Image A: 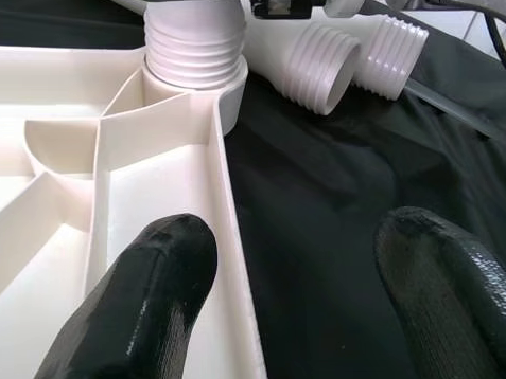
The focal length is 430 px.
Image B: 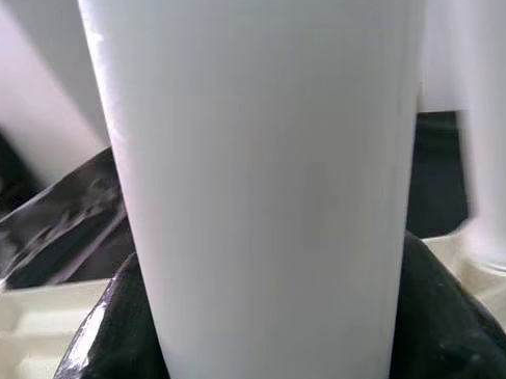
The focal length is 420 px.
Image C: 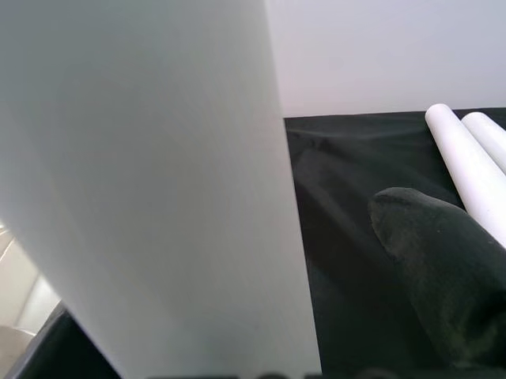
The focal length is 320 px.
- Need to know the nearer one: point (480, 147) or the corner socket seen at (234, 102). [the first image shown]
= corner socket seen at (234, 102)
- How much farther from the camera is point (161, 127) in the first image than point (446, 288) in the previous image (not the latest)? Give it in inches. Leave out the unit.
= 6.6
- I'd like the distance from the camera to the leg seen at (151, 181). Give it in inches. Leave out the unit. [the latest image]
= 2.1
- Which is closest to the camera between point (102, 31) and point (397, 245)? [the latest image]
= point (102, 31)
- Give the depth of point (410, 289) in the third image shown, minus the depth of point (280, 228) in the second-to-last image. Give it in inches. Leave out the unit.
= 0.9
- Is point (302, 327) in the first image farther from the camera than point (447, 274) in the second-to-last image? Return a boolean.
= True
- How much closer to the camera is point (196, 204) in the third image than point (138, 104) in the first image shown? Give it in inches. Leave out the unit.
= 7.3
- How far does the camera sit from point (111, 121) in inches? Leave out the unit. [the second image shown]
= 2.2
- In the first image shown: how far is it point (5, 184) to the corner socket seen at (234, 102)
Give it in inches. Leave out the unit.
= 5.0
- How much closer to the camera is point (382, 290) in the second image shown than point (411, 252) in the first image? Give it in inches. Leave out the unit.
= 1.1
